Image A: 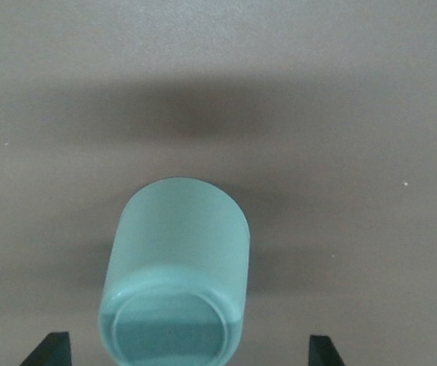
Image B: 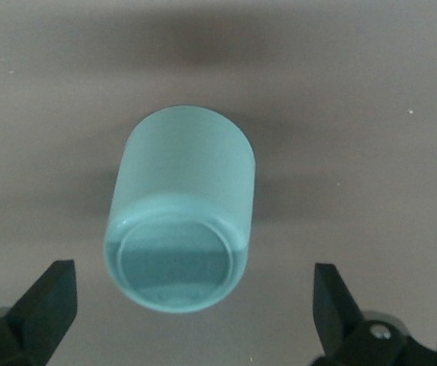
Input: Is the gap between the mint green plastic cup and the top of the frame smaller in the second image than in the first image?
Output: Yes
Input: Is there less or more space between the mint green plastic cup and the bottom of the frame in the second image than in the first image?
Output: More
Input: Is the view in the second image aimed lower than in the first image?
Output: Yes
